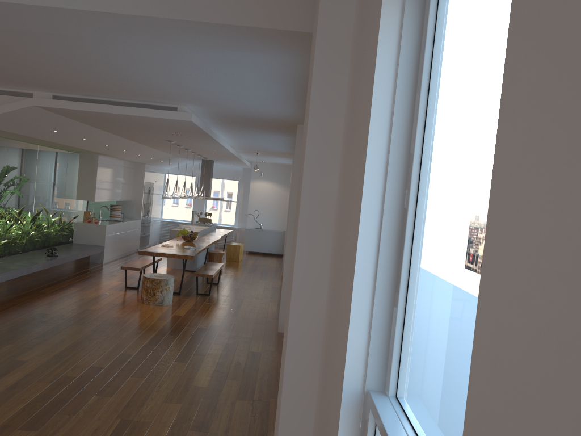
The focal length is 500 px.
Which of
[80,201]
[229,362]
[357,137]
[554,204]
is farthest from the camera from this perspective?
[80,201]

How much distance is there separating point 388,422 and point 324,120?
108 centimetres

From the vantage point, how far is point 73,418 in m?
3.71

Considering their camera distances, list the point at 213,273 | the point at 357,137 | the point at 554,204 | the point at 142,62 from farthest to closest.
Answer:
1. the point at 213,273
2. the point at 142,62
3. the point at 357,137
4. the point at 554,204

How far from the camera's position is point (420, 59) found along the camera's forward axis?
45.4 inches

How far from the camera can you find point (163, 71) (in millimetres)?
4174

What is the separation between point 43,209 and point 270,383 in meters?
6.44

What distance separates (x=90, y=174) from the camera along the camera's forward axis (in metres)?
10.5

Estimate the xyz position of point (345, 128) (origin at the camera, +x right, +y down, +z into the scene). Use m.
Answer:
(0.19, -0.30, 1.71)

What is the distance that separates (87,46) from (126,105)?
2327mm

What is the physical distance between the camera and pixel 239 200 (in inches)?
617

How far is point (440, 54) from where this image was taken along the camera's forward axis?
1058 mm

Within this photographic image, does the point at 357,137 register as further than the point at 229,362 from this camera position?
No

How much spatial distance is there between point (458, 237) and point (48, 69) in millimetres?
4634

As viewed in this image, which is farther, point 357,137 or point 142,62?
point 142,62

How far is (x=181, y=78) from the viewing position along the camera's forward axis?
4370mm

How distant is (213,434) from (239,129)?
481cm

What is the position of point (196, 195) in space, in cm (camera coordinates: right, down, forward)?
(-213, -52, 1140)

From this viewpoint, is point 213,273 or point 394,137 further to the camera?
point 213,273

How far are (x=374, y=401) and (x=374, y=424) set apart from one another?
8 cm

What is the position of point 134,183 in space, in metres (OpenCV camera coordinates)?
(-4.05, -0.90, 13.04)

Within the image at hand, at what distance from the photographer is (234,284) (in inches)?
382

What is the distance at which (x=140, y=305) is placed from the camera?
24.0ft
